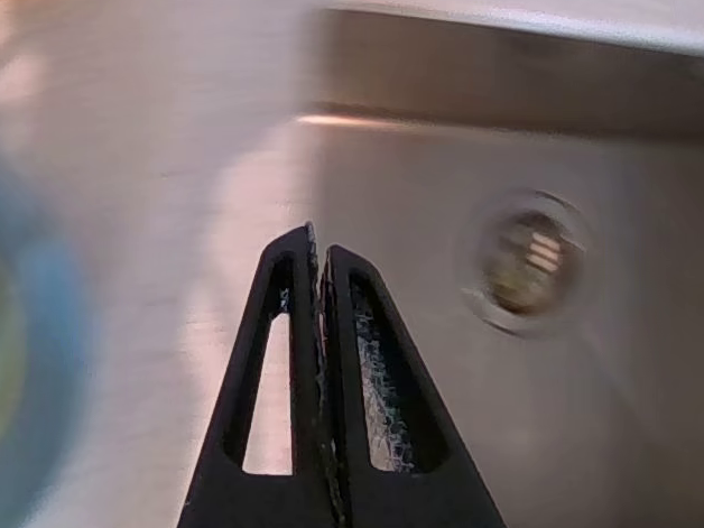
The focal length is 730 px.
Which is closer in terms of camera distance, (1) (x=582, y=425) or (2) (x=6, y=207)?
(2) (x=6, y=207)

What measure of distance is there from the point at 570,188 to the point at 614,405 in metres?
0.19

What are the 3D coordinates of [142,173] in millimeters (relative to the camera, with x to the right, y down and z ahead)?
(-90, -39, 306)

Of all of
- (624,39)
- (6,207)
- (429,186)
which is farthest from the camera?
(429,186)

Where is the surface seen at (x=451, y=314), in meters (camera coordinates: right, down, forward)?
(0.076, 0.040, 0.596)

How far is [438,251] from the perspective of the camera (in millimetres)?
589

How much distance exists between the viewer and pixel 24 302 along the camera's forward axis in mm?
283

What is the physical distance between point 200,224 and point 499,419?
38.2 centimetres

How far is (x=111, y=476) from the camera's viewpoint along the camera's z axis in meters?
0.30

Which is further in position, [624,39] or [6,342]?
[624,39]

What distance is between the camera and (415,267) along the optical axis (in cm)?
58.3

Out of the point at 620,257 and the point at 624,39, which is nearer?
the point at 624,39

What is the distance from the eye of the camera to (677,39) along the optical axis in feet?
1.33

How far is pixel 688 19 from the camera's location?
40.5 cm

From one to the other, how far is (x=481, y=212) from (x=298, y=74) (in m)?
0.30

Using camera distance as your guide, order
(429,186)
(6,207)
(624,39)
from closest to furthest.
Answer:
1. (6,207)
2. (624,39)
3. (429,186)

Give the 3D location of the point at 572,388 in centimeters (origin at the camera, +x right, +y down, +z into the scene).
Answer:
(18.0, 10.4, 63.7)

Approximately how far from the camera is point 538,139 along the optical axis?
1.992 feet

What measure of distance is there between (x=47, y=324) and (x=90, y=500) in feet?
0.26

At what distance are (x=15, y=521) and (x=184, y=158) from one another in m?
0.17

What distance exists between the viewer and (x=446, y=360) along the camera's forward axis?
598 millimetres

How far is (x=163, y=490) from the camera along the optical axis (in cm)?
31.0

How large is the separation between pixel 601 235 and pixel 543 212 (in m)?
0.06
